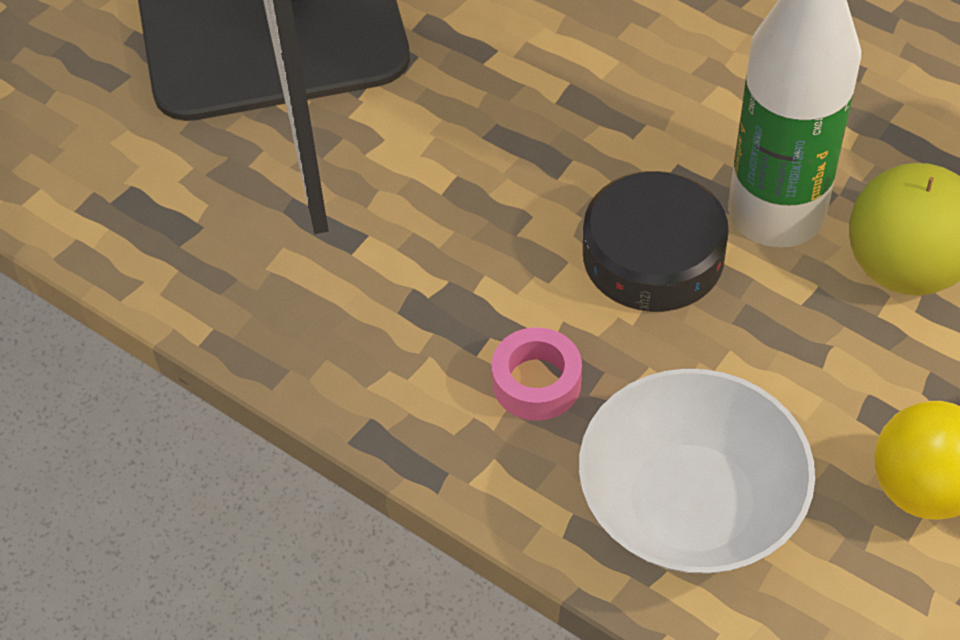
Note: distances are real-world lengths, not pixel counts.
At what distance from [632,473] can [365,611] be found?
1035 mm

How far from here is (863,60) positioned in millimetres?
1123

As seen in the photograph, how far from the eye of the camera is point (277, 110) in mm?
1113

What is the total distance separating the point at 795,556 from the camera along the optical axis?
3.014ft

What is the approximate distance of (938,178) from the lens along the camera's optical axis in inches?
38.39

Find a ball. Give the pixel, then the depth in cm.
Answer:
[922,460], 88.6 cm

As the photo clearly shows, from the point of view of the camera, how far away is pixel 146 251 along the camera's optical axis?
105.0 centimetres

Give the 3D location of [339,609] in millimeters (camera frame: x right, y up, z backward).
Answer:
(-158, -325, -1931)

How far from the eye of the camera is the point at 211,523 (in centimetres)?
199.8

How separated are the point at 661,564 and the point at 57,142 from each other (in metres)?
0.49

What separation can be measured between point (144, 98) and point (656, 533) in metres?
0.45

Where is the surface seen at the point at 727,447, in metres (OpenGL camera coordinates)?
(0.137, -0.070, -0.951)

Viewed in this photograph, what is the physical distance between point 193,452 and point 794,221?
3.882ft

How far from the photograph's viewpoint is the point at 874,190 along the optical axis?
0.98m

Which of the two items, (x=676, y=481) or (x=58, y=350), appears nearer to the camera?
(x=676, y=481)

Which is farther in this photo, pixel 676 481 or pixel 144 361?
pixel 144 361

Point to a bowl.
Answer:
(696, 470)

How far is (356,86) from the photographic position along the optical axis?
1.11 meters

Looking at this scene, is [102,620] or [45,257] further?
[102,620]
